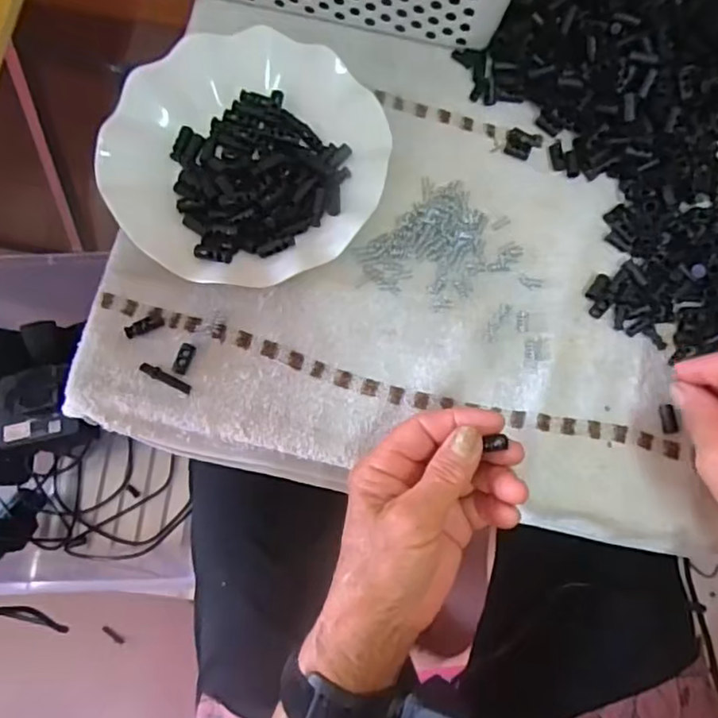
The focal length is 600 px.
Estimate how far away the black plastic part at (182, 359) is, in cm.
38.2
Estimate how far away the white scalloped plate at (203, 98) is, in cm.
39.8
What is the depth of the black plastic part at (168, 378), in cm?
38.0
